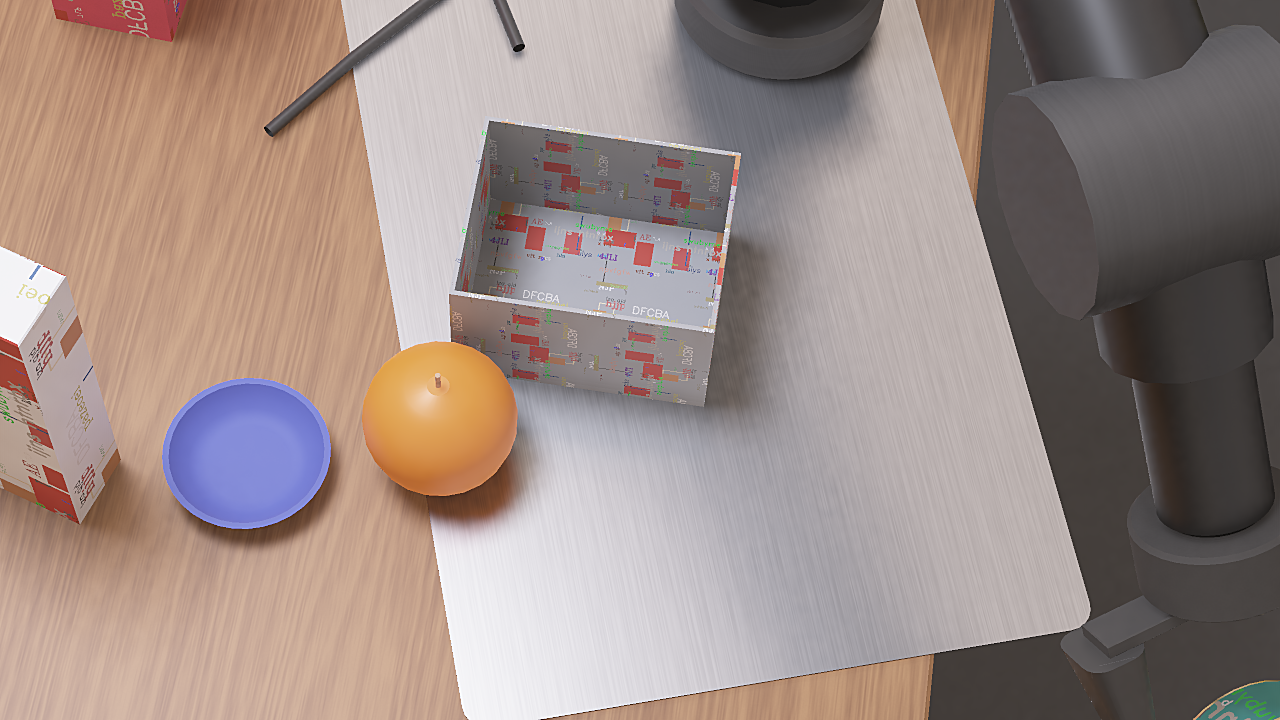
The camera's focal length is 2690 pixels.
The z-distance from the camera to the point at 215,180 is 1.35 m.
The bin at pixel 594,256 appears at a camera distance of 1.33 m.
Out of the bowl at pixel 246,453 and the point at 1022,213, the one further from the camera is the bowl at pixel 246,453.
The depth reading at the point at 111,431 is 1.24 m.
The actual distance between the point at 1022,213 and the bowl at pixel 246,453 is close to 0.45 m.
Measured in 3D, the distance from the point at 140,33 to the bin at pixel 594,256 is 0.27 m.
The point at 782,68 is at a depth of 1.37 m.
